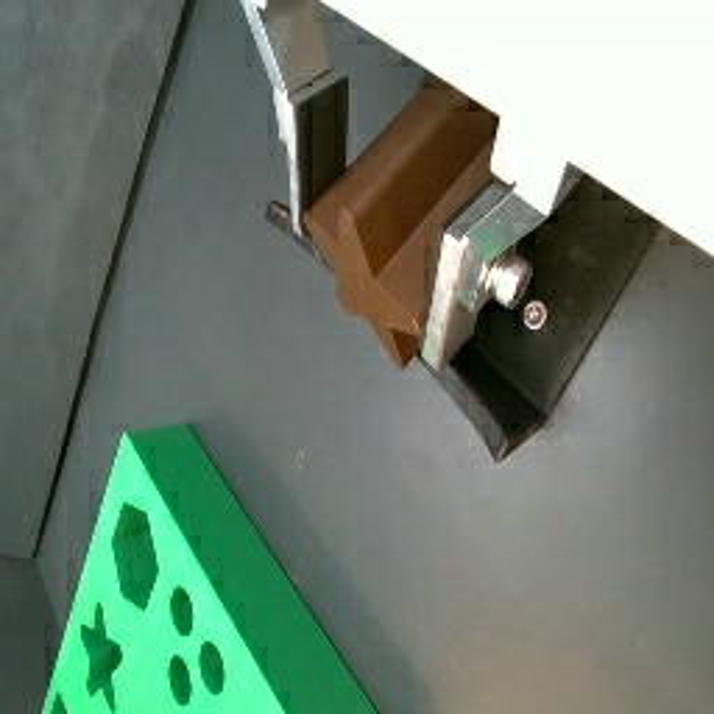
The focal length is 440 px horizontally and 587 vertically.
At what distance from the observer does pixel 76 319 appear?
38.8 centimetres

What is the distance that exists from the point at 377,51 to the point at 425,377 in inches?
5.43

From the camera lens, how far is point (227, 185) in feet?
1.005

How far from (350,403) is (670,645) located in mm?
163

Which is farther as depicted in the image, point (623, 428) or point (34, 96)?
point (34, 96)

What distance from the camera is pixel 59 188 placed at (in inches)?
13.75

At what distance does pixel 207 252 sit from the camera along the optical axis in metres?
0.318

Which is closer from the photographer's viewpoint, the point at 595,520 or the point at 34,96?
the point at 595,520

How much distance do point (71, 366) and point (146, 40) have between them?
226mm

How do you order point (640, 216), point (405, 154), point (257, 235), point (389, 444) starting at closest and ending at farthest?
point (405, 154)
point (640, 216)
point (389, 444)
point (257, 235)

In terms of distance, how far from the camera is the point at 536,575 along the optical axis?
0.196 meters

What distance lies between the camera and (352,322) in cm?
25.0

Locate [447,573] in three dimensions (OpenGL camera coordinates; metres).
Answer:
(0.050, -0.081, -0.219)

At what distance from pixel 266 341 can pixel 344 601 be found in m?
0.130

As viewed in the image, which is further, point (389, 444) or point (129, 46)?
point (129, 46)

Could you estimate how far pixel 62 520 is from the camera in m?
0.439

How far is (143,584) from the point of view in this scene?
0.302 metres

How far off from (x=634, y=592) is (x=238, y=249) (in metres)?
0.262

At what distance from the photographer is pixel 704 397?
16.4 centimetres

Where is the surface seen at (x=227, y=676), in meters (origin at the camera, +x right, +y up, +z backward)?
(-0.066, -0.129, -0.235)

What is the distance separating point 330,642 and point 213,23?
326 mm

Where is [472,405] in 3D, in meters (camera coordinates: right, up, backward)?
(0.042, -0.012, -0.148)

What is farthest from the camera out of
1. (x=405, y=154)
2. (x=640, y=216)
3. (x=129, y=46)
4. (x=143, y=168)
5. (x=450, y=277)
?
(x=143, y=168)
